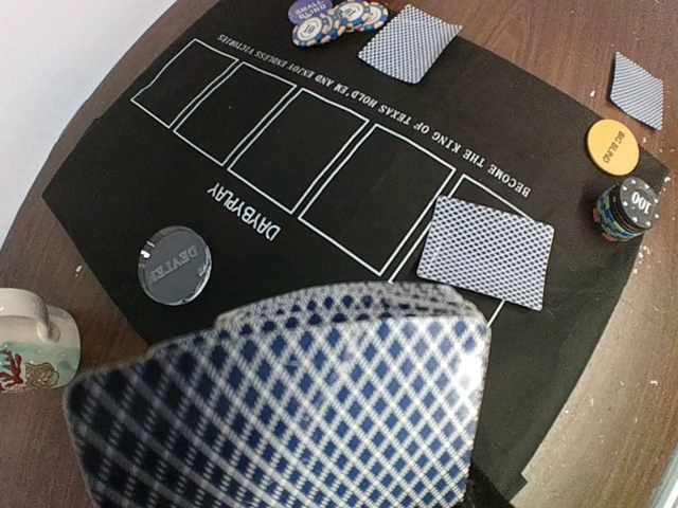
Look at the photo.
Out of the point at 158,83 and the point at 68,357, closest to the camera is the point at 68,357.
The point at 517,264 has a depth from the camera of 220 mm.
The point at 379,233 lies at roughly 238 mm from the camera.
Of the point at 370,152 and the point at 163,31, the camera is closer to the point at 370,152.
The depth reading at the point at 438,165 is 245 mm.
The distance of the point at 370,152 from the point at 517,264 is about 131 mm.
